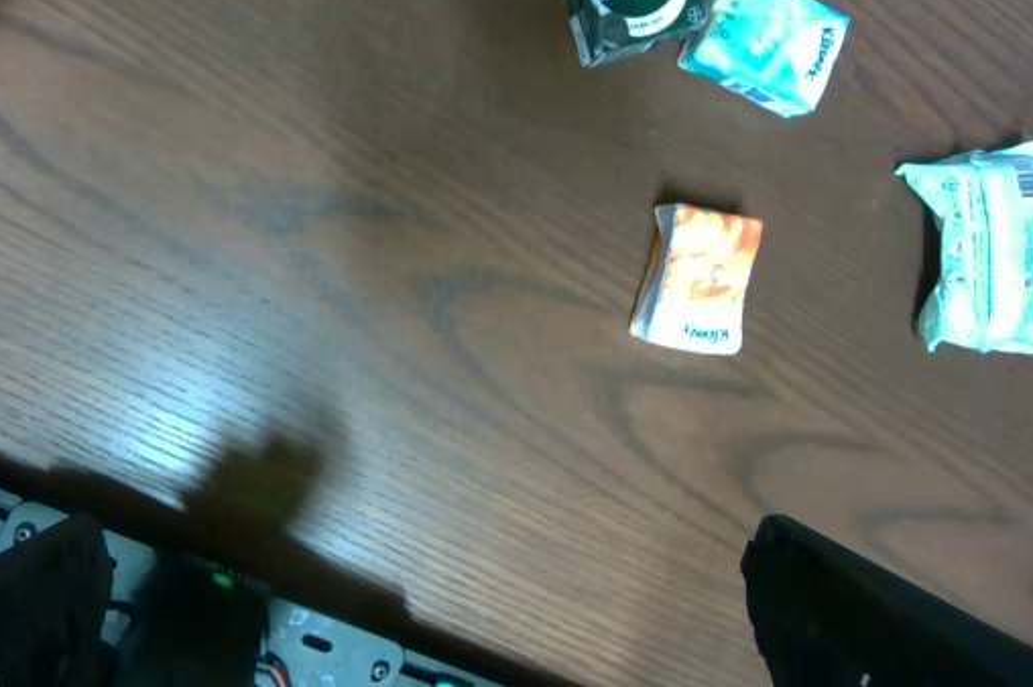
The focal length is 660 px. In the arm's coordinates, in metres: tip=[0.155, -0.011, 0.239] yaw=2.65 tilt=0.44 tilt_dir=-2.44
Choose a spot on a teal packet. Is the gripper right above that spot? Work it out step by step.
Teal packet: at (767, 45)
Spot straight below the gripper: (335, 362)
Offset right in the picture ≈ 0.217 m
Offset up in the picture ≈ 0.167 m
Picture right, in the arm's axes = (cos(yaw), sin(yaw)) = (cos(2.65), sin(2.65)) = (-0.882, 0.472)
Picture up, in the arm's axes = (-sin(yaw), cos(yaw)) = (-0.472, -0.882)
Move = offset right × picture right + offset up × picture up = 0.217 × (-0.882, 0.472) + 0.167 × (-0.472, -0.882) = (-0.270, -0.045) m
New position = tip + move = (0.155, -0.011) + (-0.270, -0.045) = (-0.115, -0.056) m
Length of the move = √((-0.270)² + (-0.045)²) = 0.274 m
Lined up (within 0.02 m)? 0.274 ≥ 0.02, so no
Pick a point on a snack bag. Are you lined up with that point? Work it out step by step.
Snack bag: at (708, 242)
Spot straight below the gripper: (335, 362)
Offset right in the picture ≈ 0.187 m
Offset up in the picture ≈ 0.065 m
Picture right, in the arm's axes = (cos(yaw), sin(yaw)) = (cos(2.65), sin(2.65)) = (-0.882, 0.472)
Picture up, in the arm's axes = (-sin(yaw), cos(yaw)) = (-0.472, -0.882)
Move = offset right × picture right + offset up × picture up = 0.187 × (-0.882, 0.472) + 0.065 × (-0.472, -0.882) = (-0.196, 0.031) m
New position = tip + move = (0.155, -0.011) + (-0.196, 0.031) = (-0.041, 0.020) m
Length of the move = √((-0.196)² + 0.031²) = 0.198 m
Lined up (within 0.02 m)? 0.198 ≥ 0.02, so no
